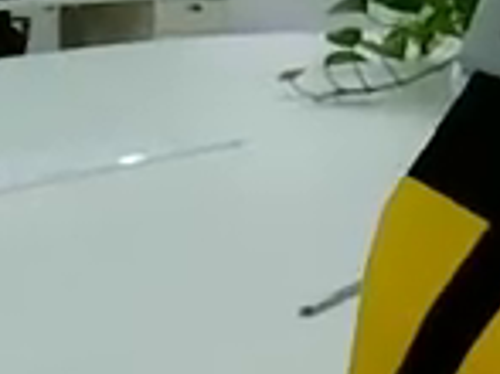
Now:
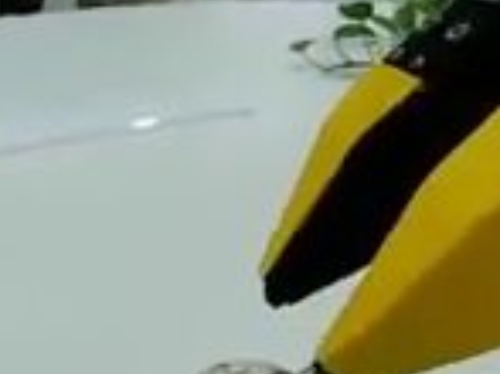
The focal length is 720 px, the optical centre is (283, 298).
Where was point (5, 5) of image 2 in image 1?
out of view
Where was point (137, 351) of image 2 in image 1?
out of view
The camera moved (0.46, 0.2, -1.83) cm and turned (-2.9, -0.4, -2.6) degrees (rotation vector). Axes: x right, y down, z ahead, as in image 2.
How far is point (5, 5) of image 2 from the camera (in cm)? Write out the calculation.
Same point in image 1: out of view, so can't triangulate
Depth ≈ 318.1 cm
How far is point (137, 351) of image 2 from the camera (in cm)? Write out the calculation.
Same point in image 1: out of view, so can't triangulate
Depth ≈ 24.3 cm
